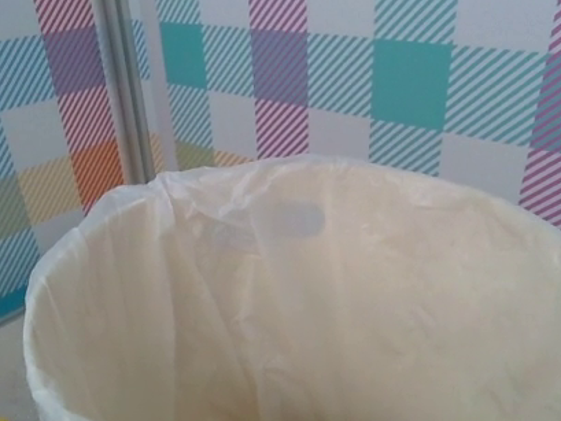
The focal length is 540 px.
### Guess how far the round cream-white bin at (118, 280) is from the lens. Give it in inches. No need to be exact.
12in

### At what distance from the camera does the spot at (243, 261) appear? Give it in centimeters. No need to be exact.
37cm

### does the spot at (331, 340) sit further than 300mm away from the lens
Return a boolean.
True

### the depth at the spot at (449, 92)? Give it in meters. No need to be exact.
0.55m

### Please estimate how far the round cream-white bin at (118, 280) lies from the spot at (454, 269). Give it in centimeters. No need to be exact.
21cm

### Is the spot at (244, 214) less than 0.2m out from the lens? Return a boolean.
False

